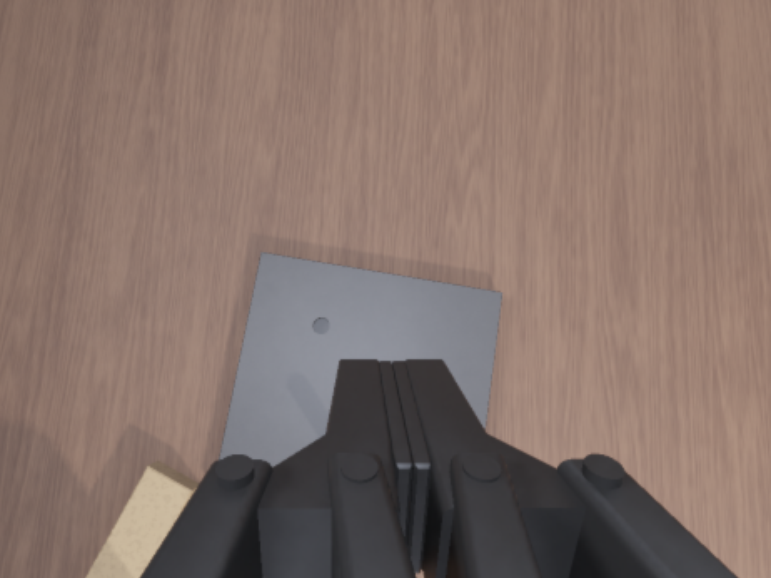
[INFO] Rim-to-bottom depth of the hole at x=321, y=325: 0.6 centimetres
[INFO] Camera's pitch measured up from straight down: 10°
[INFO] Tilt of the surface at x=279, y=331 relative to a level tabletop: 0°
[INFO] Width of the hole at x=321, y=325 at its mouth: 0.9 centimetres
